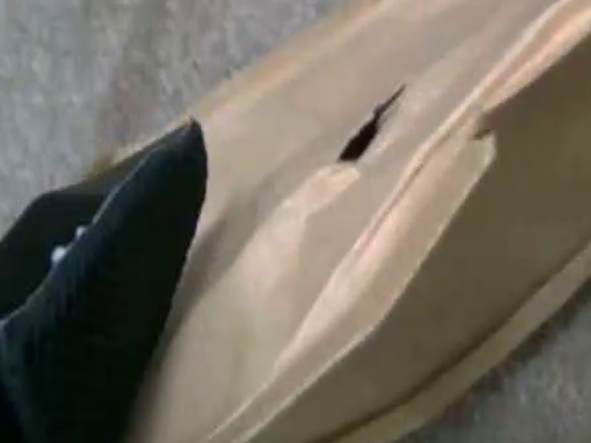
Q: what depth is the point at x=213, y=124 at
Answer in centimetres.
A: The camera is 16.4 centimetres from the point at x=213, y=124.
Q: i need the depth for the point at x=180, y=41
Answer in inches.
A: 7.4 inches, roughly.
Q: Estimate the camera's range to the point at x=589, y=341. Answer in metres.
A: Depth: 0.148 metres.
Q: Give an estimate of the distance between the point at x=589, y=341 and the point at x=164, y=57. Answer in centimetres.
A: About 12.7 centimetres, straight-line.
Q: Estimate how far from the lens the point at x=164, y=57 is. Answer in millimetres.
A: 187 millimetres from the camera.
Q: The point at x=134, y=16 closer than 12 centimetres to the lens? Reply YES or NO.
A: NO
